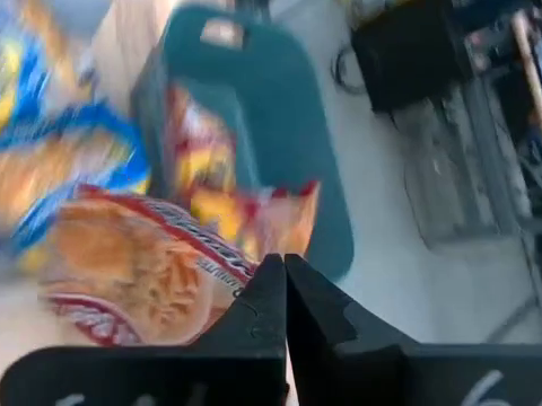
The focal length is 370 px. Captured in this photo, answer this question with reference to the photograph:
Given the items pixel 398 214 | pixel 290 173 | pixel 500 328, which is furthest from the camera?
pixel 500 328

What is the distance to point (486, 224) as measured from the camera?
254.5 cm

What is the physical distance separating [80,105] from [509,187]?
272.7 centimetres

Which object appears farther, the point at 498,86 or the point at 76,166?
the point at 498,86

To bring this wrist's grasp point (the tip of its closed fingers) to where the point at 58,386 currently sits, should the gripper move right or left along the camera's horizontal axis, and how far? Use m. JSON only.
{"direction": "left", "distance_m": 0.026}

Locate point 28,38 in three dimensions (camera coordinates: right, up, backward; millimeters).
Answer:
(-168, 114, -244)

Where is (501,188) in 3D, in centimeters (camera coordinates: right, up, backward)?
(149.7, 9.2, -243.8)

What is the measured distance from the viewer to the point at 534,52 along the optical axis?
2.06 meters

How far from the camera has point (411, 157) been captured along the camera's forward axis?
8.317 feet

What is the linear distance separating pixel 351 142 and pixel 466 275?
1.47 metres

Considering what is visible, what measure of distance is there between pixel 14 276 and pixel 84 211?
96mm

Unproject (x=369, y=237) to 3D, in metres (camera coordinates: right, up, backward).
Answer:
(0.527, -0.185, -1.995)

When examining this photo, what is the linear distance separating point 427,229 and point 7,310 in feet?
8.33

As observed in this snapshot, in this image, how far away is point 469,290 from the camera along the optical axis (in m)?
2.70

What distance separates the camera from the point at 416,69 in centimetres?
200.7

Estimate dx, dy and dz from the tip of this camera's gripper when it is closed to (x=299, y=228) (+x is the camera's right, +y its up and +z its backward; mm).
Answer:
(18, -2, -200)

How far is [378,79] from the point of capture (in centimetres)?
213.3

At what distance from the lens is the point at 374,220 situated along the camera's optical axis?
2.06m

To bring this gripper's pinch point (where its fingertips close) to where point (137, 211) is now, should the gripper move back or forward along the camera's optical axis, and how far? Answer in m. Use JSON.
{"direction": "forward", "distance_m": 0.144}

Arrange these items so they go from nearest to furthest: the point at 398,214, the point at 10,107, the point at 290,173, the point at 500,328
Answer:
1. the point at 10,107
2. the point at 290,173
3. the point at 398,214
4. the point at 500,328

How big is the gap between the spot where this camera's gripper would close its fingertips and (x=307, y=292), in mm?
30

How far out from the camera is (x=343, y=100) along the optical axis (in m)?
2.08

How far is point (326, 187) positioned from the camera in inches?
16.38

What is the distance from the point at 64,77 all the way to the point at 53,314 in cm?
18.9

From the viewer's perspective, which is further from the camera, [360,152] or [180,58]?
[360,152]

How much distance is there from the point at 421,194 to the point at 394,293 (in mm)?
799

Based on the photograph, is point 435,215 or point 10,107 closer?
point 10,107
